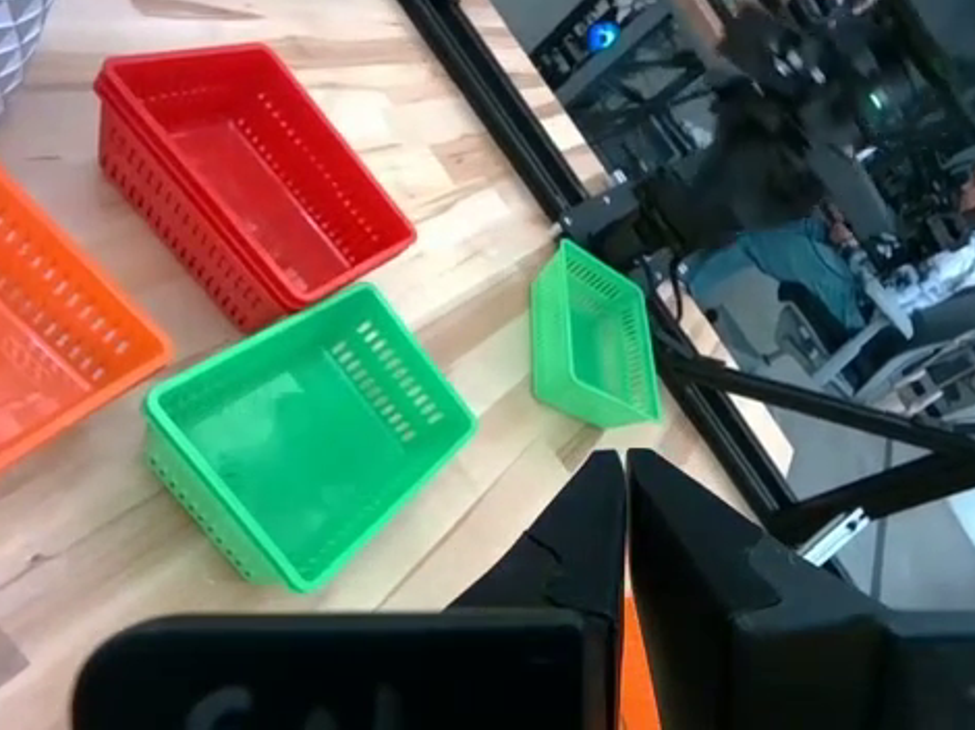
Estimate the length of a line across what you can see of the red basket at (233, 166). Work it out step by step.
Real size ≈ 12.7 cm
Opposite edges: (158, 232), (316, 106)
Apparent size = √((316 − 158)² + (232 − 106)²) = 202 px
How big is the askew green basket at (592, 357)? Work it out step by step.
Real size ≈ 17.0 cm
Opposite edges: (575, 246), (601, 427)
Apparent size = √((601 − 575)² + (427 − 246)²) = 183 px
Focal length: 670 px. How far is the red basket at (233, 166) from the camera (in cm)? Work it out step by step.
Distance = focal length × real size ÷ apparent size = 670 × 12.7 ÷ 202 = 42.1 cm
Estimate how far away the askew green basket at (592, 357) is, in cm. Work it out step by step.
Distance = focal length × real size ÷ apparent size = 670 × 17.0 ÷ 183 = 62.2 cm
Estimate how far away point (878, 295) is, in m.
2.088
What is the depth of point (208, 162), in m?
0.428
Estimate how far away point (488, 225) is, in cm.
63.8
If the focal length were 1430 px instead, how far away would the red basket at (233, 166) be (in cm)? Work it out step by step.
Distance = focal length × real size ÷ apparent size = 1430 × 12.7 ÷ 202 = 89.9 cm
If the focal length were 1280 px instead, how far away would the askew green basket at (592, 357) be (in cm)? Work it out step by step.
Distance = focal length × real size ÷ apparent size = 1280 × 17.0 ÷ 183 = 118.9 cm
